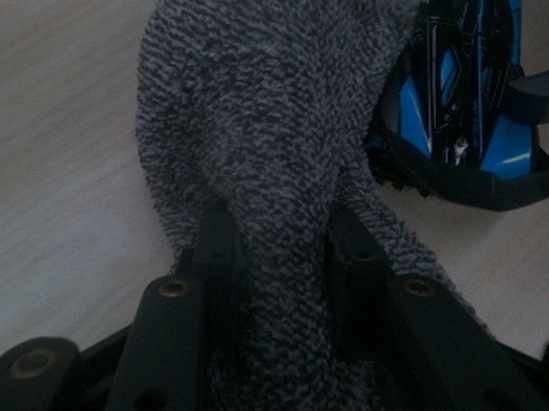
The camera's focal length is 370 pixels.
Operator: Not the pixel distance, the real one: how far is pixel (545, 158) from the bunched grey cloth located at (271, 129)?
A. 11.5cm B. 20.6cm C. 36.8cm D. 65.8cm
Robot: A
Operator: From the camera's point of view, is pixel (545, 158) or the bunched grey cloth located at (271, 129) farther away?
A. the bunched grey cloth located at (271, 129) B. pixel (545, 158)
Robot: B
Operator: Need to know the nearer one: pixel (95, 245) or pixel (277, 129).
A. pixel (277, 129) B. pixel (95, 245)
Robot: A
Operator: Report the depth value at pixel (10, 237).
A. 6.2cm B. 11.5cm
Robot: B
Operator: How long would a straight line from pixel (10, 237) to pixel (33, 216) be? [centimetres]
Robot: 0.9cm
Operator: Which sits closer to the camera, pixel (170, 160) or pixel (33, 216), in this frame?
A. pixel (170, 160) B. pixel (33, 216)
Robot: A
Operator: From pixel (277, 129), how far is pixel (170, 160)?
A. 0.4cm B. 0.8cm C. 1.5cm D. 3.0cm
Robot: D
